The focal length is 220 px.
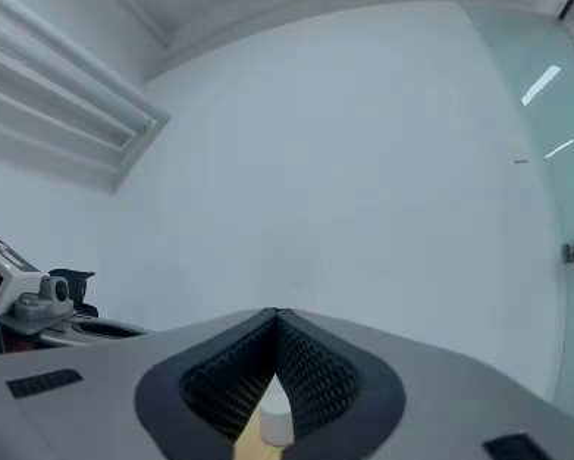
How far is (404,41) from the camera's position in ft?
2.706

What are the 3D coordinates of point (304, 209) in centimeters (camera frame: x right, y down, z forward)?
(7.3, -8.5, 91.2)

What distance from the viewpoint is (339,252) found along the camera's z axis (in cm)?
85.4

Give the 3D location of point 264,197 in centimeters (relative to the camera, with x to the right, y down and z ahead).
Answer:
(-9.8, -14.3, 97.1)

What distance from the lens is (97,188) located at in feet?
4.010

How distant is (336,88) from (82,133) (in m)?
1.625

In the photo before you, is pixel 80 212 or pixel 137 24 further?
pixel 137 24

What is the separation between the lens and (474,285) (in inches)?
26.94

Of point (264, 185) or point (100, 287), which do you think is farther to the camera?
point (100, 287)

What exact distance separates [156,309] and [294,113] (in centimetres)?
126.2

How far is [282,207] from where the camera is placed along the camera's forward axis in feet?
3.088

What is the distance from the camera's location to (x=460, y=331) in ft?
2.245

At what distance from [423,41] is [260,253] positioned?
1.338 metres

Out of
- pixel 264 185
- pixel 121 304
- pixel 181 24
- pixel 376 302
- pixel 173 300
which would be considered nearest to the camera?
pixel 376 302

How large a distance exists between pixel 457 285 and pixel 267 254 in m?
0.757

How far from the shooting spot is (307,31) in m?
0.996

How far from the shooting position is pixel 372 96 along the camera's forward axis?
86.0 centimetres

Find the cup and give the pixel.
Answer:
(273, 423)
